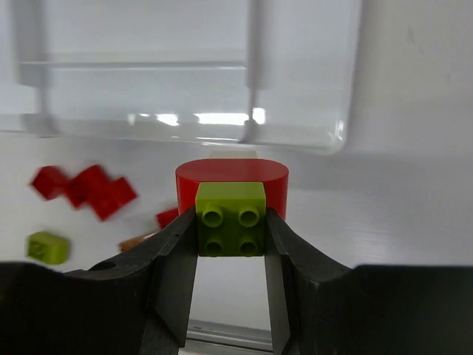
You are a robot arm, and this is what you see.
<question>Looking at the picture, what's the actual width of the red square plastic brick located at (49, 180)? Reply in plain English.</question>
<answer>The real width of the red square plastic brick located at (49, 180) is roughly 3.7 cm.</answer>
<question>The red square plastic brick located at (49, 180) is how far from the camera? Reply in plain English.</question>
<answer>Looking through the camera, the red square plastic brick located at (49, 180) is about 35.8 cm away.</answer>
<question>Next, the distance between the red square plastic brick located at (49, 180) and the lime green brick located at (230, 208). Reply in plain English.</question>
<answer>Going straight from the red square plastic brick located at (49, 180) to the lime green brick located at (230, 208) covers 32.9 cm.</answer>
